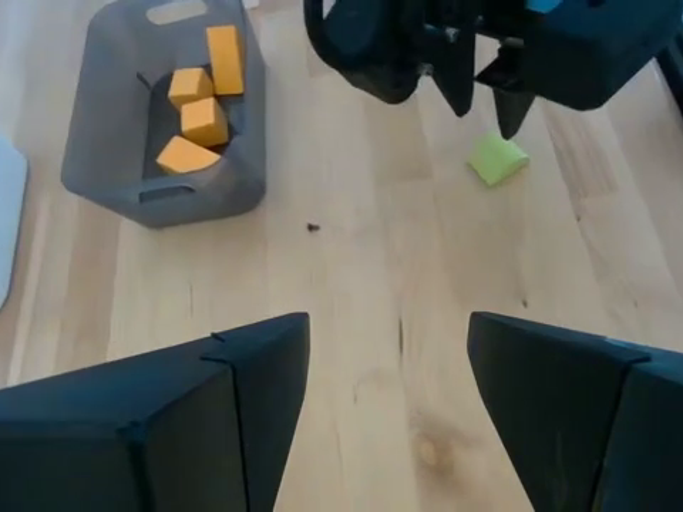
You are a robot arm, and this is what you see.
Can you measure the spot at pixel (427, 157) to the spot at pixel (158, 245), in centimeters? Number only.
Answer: 24.2
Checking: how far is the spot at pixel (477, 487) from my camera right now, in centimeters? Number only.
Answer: 28.0
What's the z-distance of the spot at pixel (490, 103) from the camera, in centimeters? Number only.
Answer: 39.0
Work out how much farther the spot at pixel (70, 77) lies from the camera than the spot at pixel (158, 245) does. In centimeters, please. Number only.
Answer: 11.9
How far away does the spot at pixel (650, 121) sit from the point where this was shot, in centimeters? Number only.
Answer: 35.5
